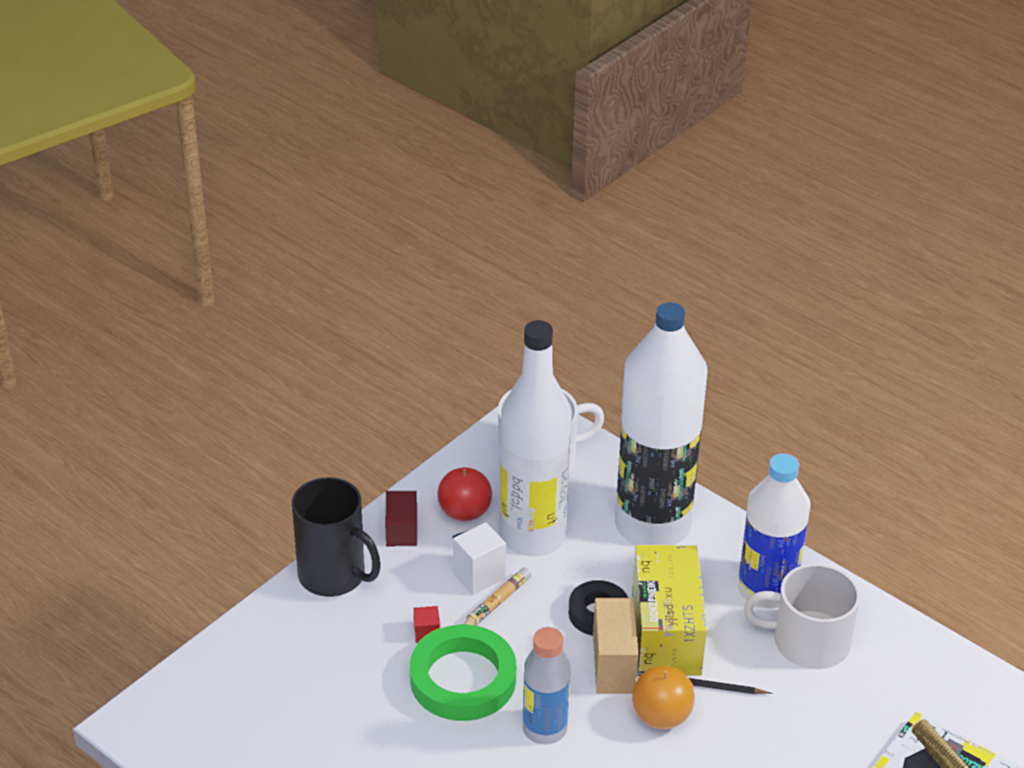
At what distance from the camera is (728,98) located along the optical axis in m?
4.050

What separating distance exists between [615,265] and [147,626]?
1.139 m

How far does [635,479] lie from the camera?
222.7 centimetres

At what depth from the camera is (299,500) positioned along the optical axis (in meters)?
2.200

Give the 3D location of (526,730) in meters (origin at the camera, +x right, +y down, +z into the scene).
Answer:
(0.015, 0.356, 2.076)

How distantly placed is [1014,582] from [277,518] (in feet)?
3.737

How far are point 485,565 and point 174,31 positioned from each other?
91.69 inches

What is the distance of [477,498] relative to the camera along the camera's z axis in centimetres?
227.9

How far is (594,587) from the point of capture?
7.265 ft

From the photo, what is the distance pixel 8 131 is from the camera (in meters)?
3.144

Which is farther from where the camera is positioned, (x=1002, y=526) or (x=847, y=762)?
(x=1002, y=526)

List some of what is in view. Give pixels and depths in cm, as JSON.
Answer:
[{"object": "bottle", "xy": [546, 688], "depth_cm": 201.7}]

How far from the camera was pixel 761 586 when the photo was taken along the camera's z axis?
86.63 inches

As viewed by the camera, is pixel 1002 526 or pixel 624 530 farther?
pixel 1002 526

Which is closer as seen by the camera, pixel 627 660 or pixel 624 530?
pixel 627 660

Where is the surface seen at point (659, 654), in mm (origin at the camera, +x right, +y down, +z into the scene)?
(155, 284, 2122)

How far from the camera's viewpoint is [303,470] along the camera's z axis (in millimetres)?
3246

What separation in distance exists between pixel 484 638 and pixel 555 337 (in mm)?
1401
